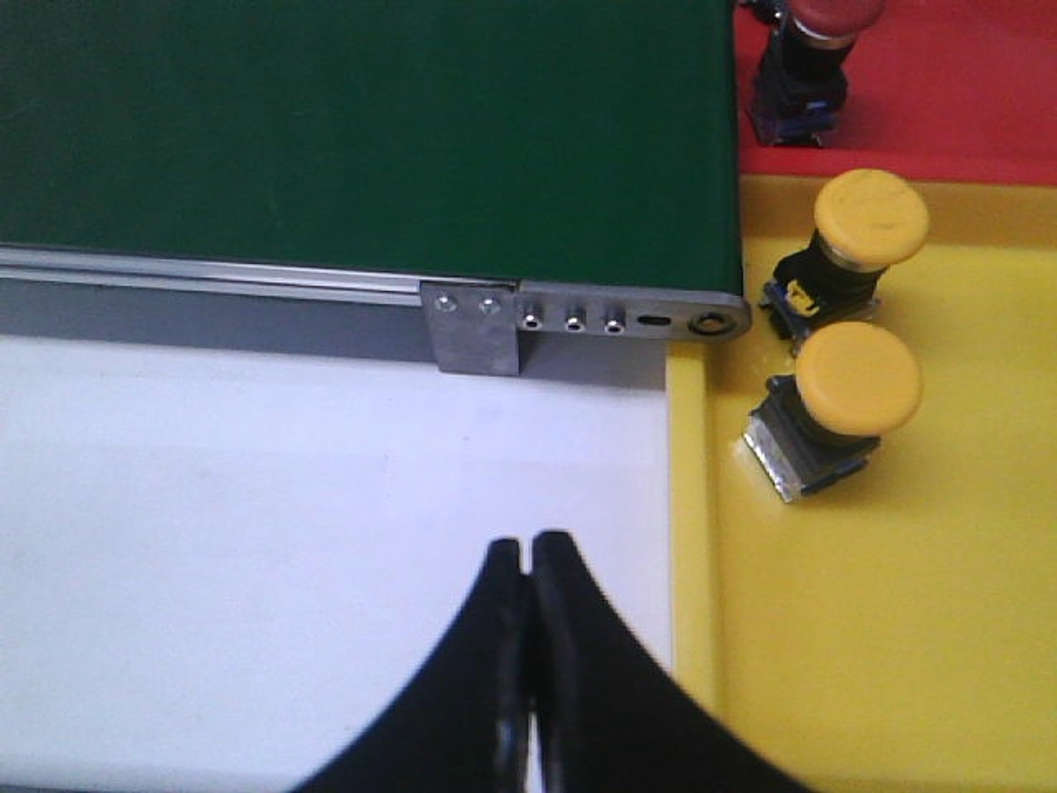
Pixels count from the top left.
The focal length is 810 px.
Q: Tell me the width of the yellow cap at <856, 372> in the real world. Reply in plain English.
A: My estimate is 3.7 centimeters.
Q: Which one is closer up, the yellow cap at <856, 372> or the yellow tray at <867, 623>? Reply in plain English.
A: The yellow cap is closest.
